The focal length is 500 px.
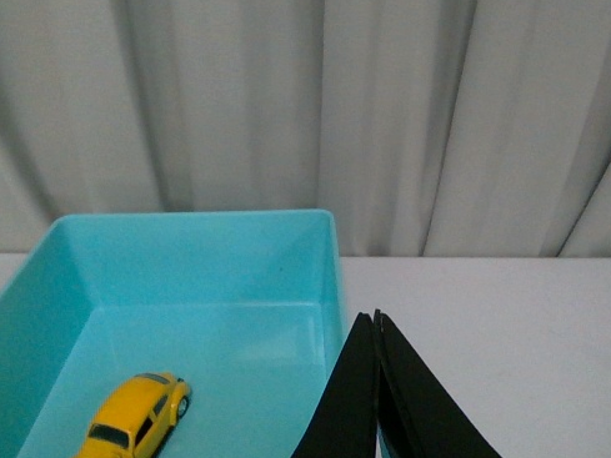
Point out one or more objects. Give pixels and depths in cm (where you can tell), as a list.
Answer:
- yellow beetle toy [125,454]: 32.1 cm
- bin [206,230]

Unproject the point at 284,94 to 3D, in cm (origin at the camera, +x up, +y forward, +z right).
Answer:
(12.1, 44.6, -1.9)

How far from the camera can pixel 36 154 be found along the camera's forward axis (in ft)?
1.633

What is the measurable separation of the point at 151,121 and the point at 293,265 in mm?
190

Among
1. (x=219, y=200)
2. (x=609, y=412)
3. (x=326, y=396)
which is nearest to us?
(x=326, y=396)

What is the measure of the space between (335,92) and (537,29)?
6.81 inches

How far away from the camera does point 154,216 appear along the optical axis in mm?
432

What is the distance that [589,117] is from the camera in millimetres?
446

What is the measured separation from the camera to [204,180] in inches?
19.48

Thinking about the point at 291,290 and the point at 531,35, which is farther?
the point at 291,290

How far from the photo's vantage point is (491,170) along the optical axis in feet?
1.559

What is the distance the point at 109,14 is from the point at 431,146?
0.305m

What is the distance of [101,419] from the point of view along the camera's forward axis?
0.329 meters

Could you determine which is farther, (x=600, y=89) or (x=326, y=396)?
(x=600, y=89)

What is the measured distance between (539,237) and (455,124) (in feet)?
0.582

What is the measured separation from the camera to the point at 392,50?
416mm

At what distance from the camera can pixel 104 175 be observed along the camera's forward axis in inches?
19.31

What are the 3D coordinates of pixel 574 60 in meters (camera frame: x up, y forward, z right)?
(0.142, 0.406, 0.226)
